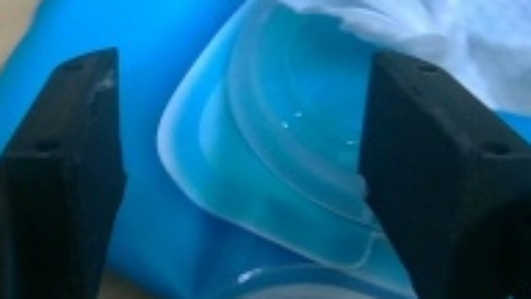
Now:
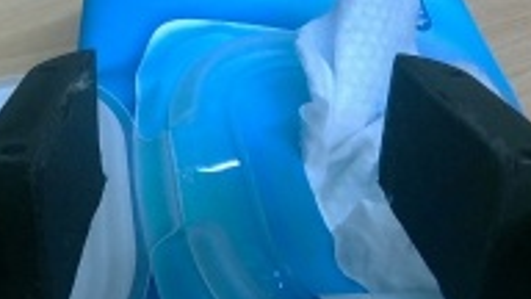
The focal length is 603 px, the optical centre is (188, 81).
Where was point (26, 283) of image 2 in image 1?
on the gripper
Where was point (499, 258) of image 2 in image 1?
on the gripper
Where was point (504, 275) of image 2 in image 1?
on the gripper
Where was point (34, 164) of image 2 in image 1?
on the gripper
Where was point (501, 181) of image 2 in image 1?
on the gripper
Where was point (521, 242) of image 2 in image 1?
on the gripper
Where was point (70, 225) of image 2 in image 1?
on the gripper
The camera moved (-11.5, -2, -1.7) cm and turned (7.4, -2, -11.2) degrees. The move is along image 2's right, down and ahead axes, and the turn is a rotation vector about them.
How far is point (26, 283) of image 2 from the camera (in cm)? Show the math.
Same point in image 1: it moves with the camera, so can't triangulate
Depth by eye ≈ 7.4 cm
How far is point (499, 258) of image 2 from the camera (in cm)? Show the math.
Same point in image 1: it moves with the camera, so can't triangulate
Depth by eye ≈ 7.4 cm
